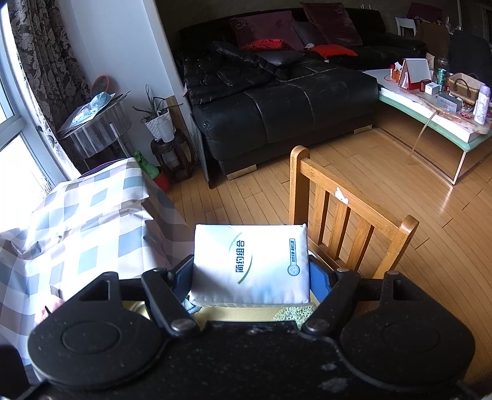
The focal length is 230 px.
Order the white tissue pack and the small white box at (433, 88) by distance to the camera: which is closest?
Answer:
the white tissue pack
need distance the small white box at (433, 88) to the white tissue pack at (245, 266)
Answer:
around 129.2 centimetres
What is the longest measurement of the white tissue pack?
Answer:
around 6.1 centimetres
